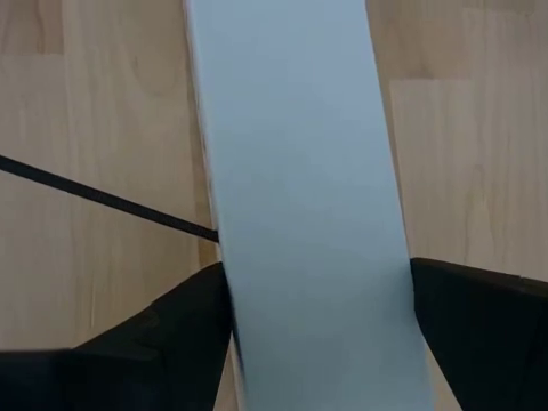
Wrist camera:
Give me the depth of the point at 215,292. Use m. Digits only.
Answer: 0.085
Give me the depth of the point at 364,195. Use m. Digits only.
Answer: 0.102
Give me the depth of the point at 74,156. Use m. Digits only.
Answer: 0.129
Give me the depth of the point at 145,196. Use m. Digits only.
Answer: 0.132
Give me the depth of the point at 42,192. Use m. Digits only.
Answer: 0.126
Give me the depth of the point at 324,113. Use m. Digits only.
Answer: 0.103
